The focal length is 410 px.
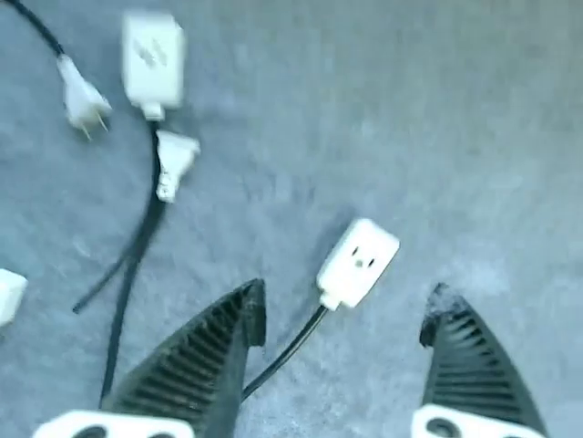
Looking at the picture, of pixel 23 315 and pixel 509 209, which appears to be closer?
pixel 23 315

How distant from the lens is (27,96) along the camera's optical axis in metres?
0.245

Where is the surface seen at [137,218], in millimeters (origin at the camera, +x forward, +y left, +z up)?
(249, 100, 1)

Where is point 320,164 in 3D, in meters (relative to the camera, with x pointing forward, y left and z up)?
(0.260, -0.011, 0.035)

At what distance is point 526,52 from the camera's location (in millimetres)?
276

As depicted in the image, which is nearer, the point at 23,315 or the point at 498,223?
the point at 23,315

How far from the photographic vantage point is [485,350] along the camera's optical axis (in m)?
0.095

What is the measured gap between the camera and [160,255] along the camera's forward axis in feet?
0.818

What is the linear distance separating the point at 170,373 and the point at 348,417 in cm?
20.2

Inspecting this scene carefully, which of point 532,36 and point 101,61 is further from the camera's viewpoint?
point 532,36

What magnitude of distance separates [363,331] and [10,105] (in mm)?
254

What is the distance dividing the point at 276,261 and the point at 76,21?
19.0cm

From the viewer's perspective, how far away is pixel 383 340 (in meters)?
0.261

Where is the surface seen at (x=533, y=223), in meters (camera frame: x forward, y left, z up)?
(0.272, -0.152, -0.002)

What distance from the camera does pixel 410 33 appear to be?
10.62 inches

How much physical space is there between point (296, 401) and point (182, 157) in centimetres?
16.4

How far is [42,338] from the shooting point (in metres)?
0.242

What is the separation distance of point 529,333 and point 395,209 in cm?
12.0

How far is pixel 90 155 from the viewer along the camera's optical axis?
247mm

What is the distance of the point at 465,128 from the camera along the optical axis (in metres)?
0.270

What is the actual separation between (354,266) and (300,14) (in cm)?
16.4
